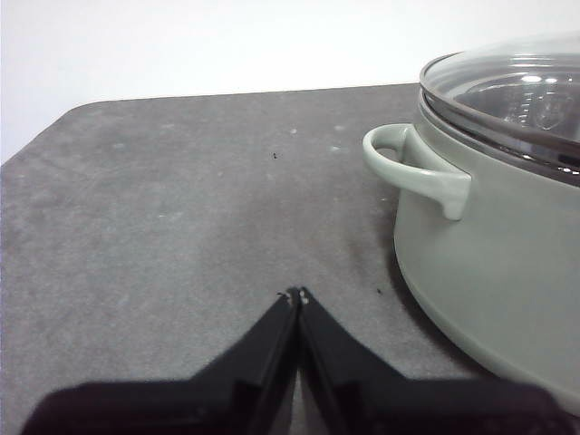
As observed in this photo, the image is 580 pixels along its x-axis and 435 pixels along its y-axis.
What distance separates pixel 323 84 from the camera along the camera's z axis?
73.6cm

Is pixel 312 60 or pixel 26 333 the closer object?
pixel 26 333

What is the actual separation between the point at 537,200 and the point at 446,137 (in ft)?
0.180

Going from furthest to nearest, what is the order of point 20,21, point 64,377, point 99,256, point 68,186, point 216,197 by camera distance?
point 20,21 > point 68,186 > point 216,197 > point 99,256 > point 64,377

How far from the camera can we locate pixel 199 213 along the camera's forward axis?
1.327 ft

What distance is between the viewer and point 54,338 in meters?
0.280

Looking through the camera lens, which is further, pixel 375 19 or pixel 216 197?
pixel 375 19

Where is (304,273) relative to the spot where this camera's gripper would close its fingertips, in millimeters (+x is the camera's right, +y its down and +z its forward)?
(6, 17, 191)

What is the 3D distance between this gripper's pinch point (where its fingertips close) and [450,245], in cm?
11.5

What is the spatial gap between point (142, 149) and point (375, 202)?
0.319 metres

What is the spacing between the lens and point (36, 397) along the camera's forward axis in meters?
0.243

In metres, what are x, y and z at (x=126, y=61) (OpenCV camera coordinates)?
(-0.285, -0.263, 0.692)

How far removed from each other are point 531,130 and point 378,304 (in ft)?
0.537

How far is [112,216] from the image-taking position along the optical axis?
1.332 ft

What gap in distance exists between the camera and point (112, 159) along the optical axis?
0.517 m

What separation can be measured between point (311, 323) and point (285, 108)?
0.592 m

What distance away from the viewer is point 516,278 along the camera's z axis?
0.622 feet

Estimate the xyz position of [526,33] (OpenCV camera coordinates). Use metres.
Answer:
(0.397, -0.321, 0.715)

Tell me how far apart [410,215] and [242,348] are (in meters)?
0.185

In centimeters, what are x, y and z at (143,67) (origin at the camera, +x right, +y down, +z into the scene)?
(-25.9, -25.5, 69.9)

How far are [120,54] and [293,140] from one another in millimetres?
359

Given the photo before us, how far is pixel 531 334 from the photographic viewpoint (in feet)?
0.635

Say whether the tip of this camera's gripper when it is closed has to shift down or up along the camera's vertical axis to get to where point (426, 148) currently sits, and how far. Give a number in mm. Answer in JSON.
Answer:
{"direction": "up", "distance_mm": 65}

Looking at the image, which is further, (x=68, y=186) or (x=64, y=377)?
(x=68, y=186)

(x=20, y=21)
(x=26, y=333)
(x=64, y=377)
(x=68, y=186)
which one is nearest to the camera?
(x=64, y=377)

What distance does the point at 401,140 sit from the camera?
246 mm

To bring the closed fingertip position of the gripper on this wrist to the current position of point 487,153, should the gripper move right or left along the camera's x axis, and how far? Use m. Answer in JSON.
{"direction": "right", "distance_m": 0.085}
